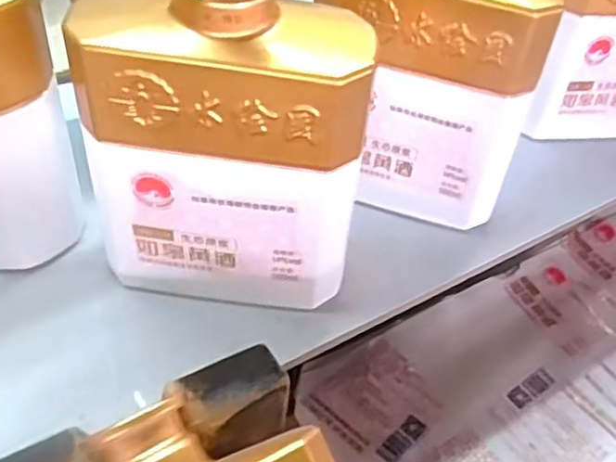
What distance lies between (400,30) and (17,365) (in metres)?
0.22

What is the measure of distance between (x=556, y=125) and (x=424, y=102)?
0.15 meters

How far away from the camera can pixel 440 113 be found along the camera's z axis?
1.068 feet

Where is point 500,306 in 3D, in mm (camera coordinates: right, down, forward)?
(141, 55, 493)

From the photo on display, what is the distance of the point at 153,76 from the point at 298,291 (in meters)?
0.12

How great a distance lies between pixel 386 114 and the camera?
0.34 m

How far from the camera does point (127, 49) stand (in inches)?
9.28

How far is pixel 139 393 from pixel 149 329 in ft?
0.11

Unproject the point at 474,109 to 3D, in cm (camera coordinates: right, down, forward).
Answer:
(8.0, -5.8, 31.9)

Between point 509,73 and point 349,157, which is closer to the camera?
point 349,157

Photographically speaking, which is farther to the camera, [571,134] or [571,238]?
[571,238]

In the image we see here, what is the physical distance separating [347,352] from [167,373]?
0.18 m

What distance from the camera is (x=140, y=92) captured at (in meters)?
0.24

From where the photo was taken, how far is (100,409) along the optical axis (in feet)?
0.95

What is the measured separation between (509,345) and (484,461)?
92 millimetres

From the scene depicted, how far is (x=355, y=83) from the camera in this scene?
240mm

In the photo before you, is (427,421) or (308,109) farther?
(427,421)

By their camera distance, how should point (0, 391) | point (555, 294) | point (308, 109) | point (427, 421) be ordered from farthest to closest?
point (555, 294) > point (427, 421) > point (0, 391) > point (308, 109)

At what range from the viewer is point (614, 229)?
0.55 meters

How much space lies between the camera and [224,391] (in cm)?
27.0

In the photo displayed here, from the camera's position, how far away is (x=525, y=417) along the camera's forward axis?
0.43 metres

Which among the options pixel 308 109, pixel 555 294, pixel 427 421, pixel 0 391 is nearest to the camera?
pixel 308 109

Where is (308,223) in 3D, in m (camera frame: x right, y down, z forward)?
(0.000, -0.003, 0.285)
